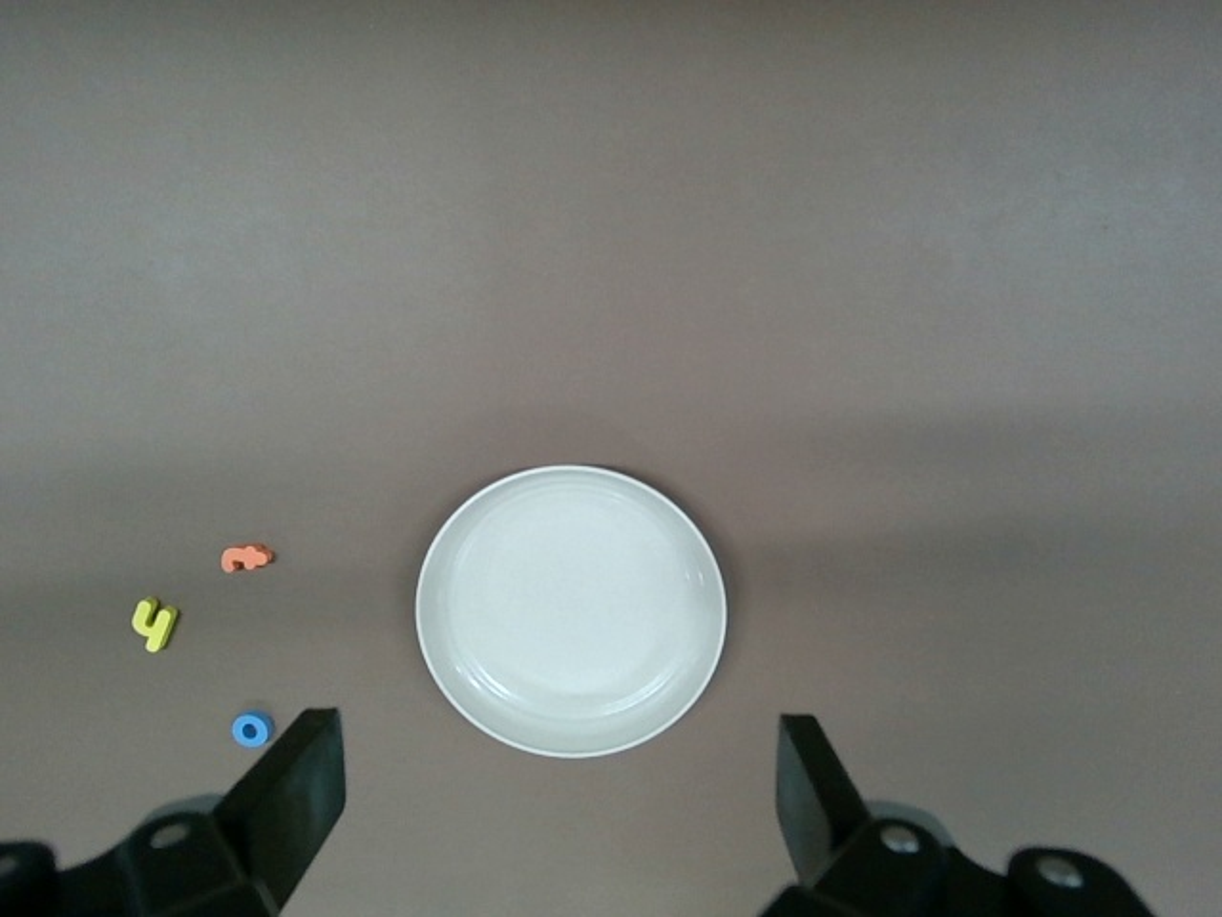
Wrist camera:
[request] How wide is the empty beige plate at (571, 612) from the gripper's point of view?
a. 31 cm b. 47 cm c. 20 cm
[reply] c
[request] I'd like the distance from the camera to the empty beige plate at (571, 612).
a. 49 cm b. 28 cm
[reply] a
